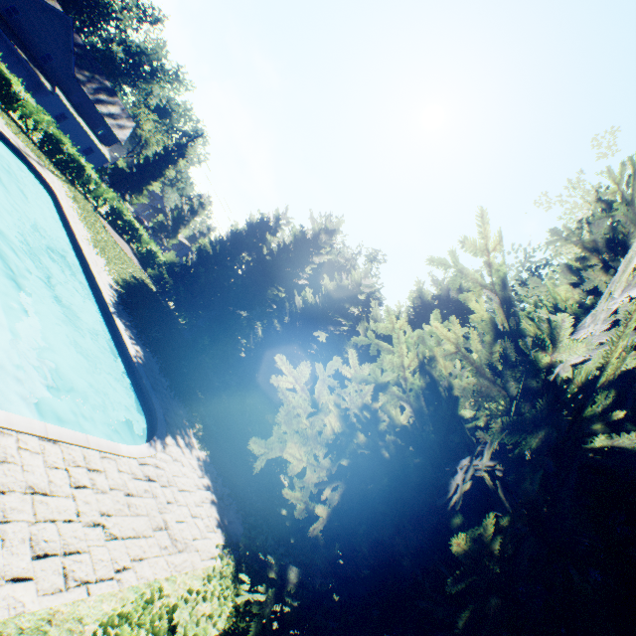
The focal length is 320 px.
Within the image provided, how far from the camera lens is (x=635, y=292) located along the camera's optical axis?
409 centimetres

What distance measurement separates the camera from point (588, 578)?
126 inches

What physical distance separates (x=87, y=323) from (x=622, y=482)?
15.0 metres

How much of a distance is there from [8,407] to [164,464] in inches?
157

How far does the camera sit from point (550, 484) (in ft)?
10.9

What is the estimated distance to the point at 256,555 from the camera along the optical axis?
3.56 m

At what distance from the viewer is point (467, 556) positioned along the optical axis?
2.59 metres

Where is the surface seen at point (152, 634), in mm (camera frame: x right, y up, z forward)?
(-2201, -4211, 4230)

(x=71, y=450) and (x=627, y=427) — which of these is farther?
(x=71, y=450)

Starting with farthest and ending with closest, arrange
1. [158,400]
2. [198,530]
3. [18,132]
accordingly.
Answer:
[18,132], [158,400], [198,530]

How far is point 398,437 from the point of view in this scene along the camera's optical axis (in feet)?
15.6

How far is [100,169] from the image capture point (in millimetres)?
56250

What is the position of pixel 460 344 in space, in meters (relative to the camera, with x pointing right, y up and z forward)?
(2.32, -0.43, 5.18)

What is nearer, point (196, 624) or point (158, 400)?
point (196, 624)

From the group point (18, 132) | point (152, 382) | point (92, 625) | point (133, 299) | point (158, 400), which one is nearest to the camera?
point (92, 625)

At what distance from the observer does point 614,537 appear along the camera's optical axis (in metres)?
4.30

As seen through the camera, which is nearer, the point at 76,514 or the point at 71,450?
the point at 76,514

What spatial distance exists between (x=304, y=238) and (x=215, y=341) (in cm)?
952

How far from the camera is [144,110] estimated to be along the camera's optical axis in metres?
63.2

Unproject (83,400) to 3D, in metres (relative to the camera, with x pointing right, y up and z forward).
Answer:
(-7.41, -2.63, 10.06)

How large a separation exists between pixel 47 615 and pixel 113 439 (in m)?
6.57

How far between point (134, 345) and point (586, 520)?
41.6 ft

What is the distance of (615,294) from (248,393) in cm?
1666
